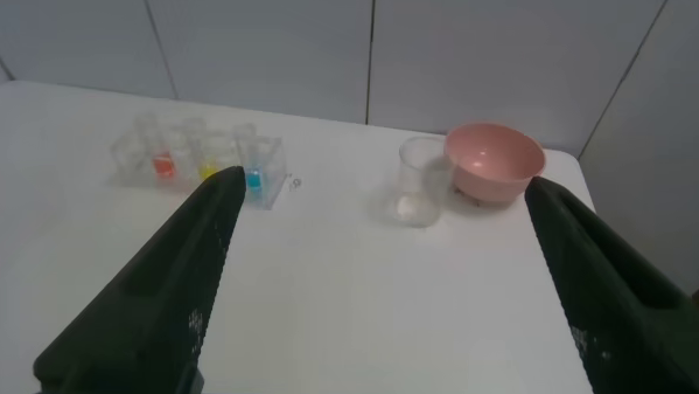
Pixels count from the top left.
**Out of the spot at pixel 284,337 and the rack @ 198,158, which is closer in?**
spot at pixel 284,337

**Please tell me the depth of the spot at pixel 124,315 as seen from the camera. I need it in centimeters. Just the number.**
7.0

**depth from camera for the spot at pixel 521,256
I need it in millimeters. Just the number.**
503

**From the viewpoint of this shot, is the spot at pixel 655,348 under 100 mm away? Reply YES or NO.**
YES.

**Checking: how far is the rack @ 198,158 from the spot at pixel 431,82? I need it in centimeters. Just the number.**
40.5

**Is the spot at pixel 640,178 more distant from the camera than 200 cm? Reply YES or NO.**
NO.

